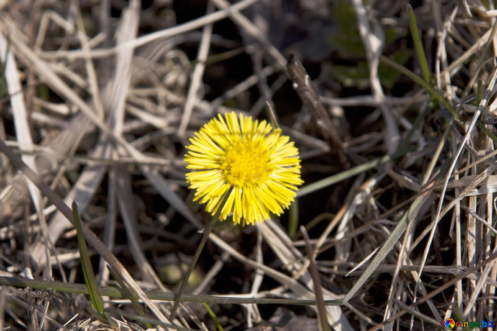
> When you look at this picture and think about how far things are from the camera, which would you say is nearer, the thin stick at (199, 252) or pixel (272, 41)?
thin stick at (199, 252)
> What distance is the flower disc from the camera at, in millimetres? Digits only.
107
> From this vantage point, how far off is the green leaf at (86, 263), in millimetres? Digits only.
96
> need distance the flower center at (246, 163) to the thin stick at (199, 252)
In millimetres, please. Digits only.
23
